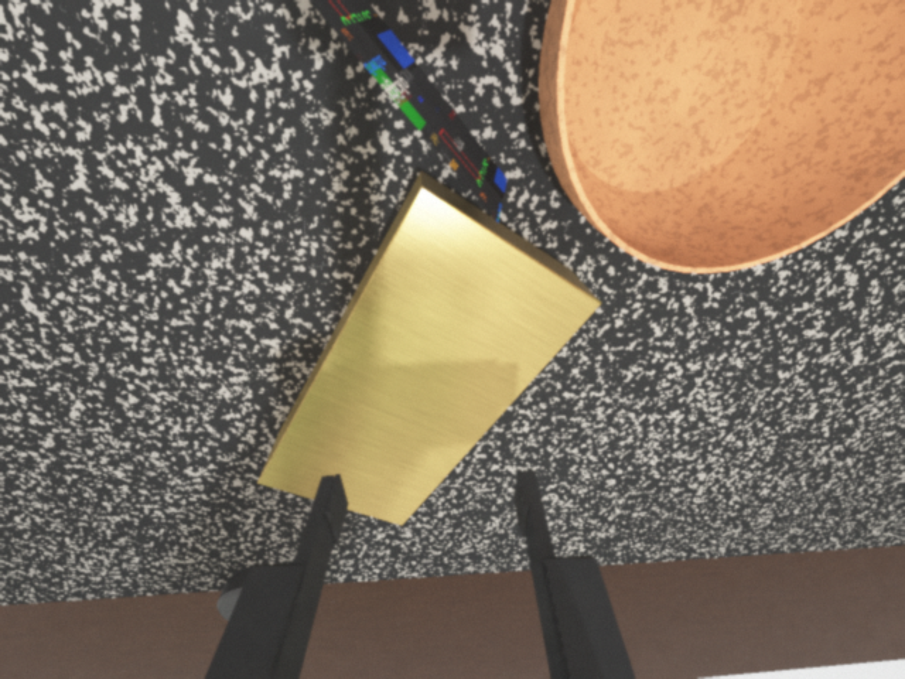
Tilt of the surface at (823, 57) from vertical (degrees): 34
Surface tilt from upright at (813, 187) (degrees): 8
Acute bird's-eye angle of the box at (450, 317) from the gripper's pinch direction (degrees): 56
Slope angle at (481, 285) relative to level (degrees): 0
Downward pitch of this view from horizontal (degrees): 58
